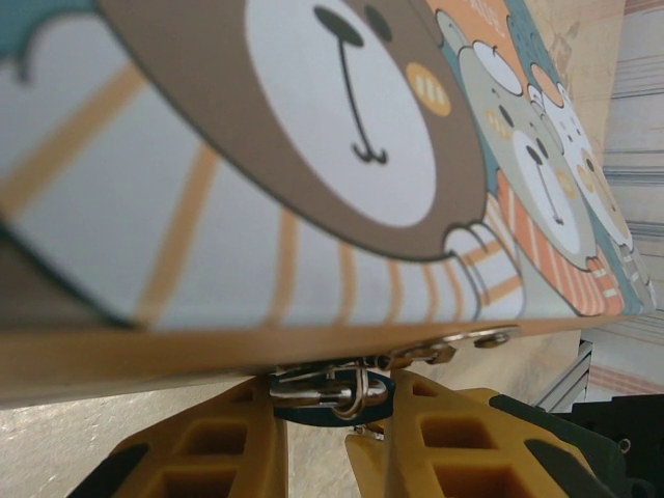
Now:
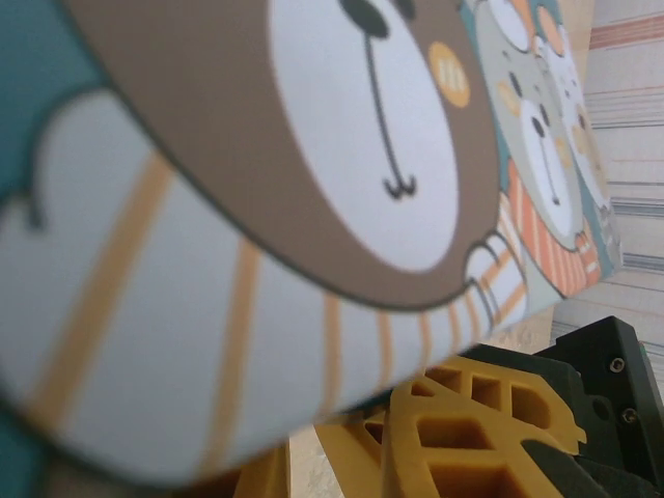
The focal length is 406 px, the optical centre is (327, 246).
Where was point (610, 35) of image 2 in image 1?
out of view
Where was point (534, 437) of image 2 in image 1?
on the gripper
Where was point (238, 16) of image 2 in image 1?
out of view
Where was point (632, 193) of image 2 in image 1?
out of view
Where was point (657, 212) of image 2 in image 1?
out of view
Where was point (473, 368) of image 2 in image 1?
hidden
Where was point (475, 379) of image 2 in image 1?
hidden
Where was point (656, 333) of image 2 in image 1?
out of view
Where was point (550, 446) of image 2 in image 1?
on the gripper
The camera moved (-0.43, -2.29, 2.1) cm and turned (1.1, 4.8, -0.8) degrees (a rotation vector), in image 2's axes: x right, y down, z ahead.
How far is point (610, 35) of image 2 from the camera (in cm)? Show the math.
In image 1: out of view, so can't triangulate
Depth ≈ 53.4 cm
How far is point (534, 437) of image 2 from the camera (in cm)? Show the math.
In image 1: it moves with the camera, so can't triangulate
Depth ≈ 6.3 cm
